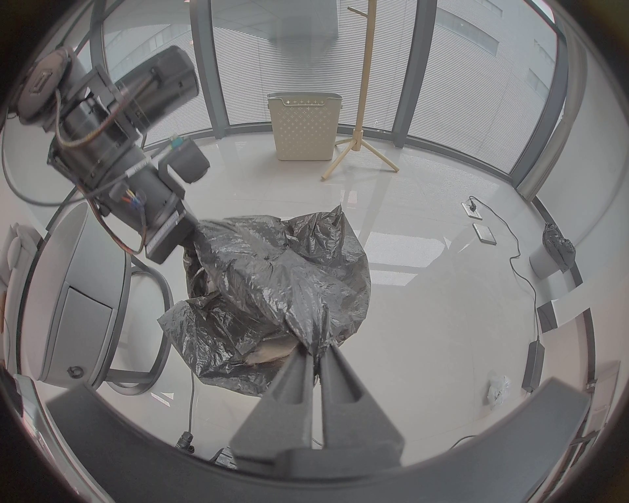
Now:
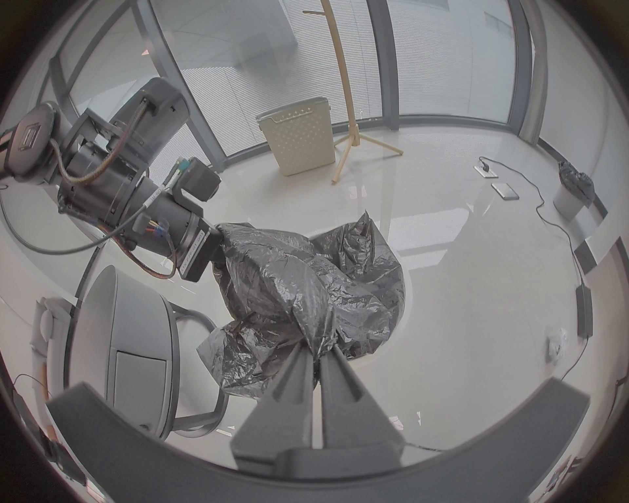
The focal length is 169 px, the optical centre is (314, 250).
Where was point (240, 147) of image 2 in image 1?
[247, 119]
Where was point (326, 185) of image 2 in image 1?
[315, 180]
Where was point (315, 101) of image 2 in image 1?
[328, 96]
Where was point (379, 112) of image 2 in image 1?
[390, 126]
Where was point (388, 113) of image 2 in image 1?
[397, 130]
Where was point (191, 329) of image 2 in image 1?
[146, 287]
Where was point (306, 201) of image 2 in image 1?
[291, 190]
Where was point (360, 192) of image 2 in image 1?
[346, 195]
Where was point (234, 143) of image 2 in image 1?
[241, 114]
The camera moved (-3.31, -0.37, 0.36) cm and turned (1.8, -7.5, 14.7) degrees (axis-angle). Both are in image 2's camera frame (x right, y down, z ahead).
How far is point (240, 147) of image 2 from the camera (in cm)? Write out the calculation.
Same point in image 1: (247, 119)
Lens distortion: too large to triangulate
Estimated depth ≈ 127.5 cm
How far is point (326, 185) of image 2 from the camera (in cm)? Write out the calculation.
Same point in image 1: (315, 180)
Lens distortion: small
With the camera's turn undone = (315, 180) rotated by (-1.8, 7.5, -14.7) degrees = (320, 185)
Shift in x = 320 − 326 = -6 px, too small to triangulate
Estimated depth ≈ 79.8 cm
